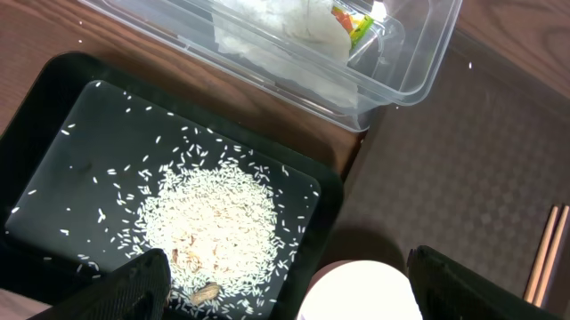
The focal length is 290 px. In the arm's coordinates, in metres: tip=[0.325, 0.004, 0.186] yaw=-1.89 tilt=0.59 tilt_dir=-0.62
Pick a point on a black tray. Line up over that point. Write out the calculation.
Black tray: pixel (46, 280)
Where the gripper would land: (246, 215)
Error right in the picture: about -0.169 m
Error up in the picture: about -0.054 m
Picture right, in the arm's axes = (cos(yaw), sin(yaw)) = (cos(-1.89), sin(-1.89)) = (-0.314, -0.949)
Picture up, in the arm's axes = (-sin(yaw), cos(yaw)) = (0.949, -0.314)
Move = error right * picture right + error up * picture up = -0.169 * (-0.314, -0.949) + (-0.054) * (0.949, -0.314) = (0.002, 0.177) m
Goal = tip + move = (0.325, 0.004) + (0.002, 0.177) = (0.327, 0.181) m
Distance to move = sqrt(0.002^2 + 0.177^2) = 0.177 m
Lined up before the move (within 0.02 m)? 0.177 >= 0.02, so no
